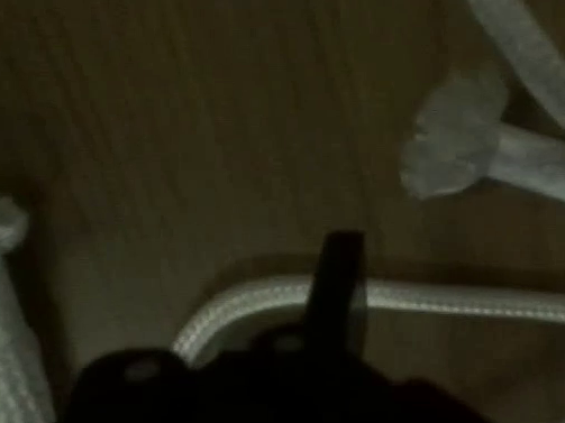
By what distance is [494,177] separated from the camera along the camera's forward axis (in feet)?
0.555

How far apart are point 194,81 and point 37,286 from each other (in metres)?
0.063

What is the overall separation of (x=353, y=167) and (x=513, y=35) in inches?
1.77

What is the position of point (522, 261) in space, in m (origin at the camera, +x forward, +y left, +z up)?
(0.180, -0.054, -0.012)

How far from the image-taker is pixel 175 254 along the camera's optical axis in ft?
0.639

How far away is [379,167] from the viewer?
0.177 m

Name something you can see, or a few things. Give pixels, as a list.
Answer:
- thin rope (499, 303)

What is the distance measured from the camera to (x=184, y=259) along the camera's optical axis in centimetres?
19.5

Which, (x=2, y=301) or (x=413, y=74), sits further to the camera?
(x=2, y=301)

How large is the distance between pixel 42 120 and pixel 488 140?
0.095 m

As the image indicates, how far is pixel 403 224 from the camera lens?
182mm

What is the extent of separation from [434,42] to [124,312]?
0.315 feet

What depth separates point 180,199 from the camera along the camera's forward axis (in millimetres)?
189

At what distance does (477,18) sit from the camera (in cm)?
15.9

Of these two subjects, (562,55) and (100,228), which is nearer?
(562,55)

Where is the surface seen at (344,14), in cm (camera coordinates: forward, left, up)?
(16.5, -1.2, 4.0)

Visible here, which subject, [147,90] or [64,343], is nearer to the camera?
[147,90]

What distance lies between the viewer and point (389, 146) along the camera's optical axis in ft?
0.573
